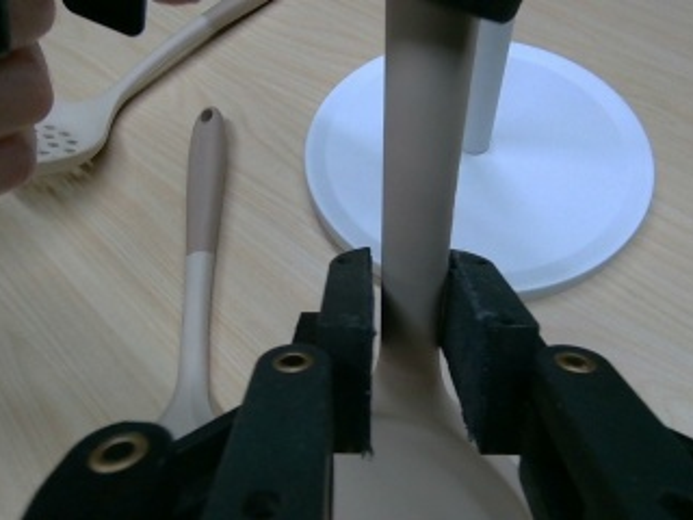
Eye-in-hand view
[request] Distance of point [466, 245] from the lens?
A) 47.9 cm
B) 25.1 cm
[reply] B)
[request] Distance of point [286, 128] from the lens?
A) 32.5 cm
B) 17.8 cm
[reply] A)
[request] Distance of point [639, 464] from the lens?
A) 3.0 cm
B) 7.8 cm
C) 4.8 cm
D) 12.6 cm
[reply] C)
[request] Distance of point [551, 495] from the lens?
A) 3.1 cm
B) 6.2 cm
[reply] B)
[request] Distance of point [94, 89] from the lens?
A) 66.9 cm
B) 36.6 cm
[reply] B)
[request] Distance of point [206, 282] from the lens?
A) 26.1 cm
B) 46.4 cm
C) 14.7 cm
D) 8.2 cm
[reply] A)
